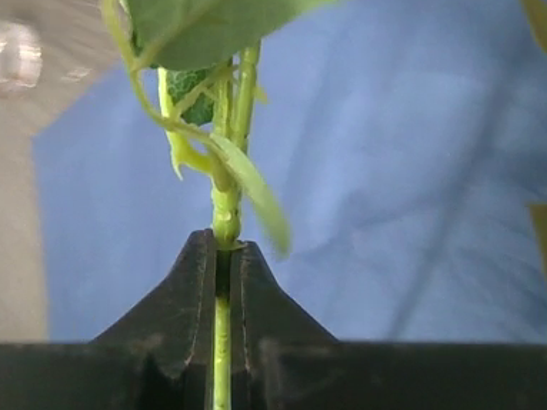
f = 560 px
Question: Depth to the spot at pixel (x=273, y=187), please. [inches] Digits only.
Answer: 10.4

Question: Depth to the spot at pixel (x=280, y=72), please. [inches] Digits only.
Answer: 10.4

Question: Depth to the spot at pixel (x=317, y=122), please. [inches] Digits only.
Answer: 9.8

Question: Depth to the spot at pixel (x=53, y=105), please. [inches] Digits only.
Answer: 15.8

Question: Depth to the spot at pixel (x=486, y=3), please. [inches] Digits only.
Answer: 8.0

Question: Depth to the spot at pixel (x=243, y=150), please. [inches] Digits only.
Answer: 4.8

